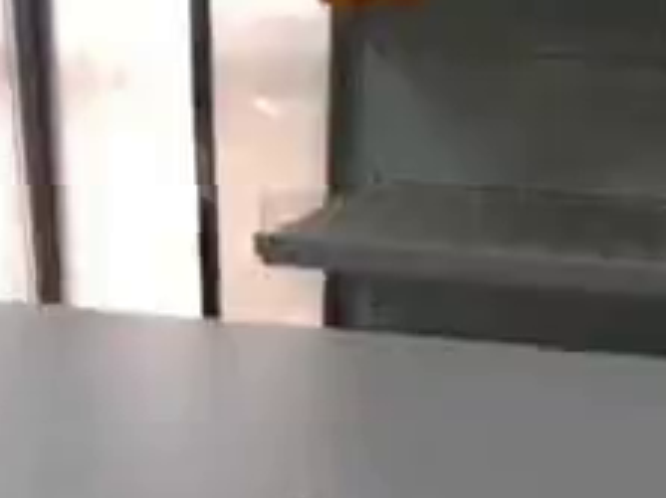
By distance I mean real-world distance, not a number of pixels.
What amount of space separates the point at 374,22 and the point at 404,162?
0.213 meters

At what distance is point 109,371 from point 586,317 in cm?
103.0

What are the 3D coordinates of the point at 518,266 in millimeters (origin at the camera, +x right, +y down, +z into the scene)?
(219, 21, 1146)

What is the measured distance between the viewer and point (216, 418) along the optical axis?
0.509 m

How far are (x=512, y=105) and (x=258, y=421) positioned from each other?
107.0 centimetres

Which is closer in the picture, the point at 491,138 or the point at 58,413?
the point at 58,413

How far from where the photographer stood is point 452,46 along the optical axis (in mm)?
1495

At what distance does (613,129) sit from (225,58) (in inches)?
28.91

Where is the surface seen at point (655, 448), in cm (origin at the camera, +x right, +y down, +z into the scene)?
(15.6, 9.7, 45.8)

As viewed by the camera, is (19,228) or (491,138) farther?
(19,228)

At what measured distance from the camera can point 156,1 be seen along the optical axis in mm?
1907

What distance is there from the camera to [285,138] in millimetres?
1800

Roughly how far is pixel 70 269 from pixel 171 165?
0.326 m

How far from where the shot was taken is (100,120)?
6.561ft

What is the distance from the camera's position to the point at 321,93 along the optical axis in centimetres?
176.7

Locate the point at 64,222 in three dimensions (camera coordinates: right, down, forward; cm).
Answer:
(-51.6, -4.8, 207.3)

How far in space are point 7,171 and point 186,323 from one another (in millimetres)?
1558

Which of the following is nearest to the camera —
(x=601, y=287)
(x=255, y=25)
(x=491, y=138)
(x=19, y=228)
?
(x=601, y=287)

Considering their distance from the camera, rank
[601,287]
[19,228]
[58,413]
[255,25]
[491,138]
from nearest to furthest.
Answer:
[58,413]
[601,287]
[491,138]
[255,25]
[19,228]

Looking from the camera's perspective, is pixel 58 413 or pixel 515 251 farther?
pixel 515 251

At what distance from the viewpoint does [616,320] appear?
1.462m

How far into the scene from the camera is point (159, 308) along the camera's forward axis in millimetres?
2025

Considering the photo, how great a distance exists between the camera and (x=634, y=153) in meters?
1.436
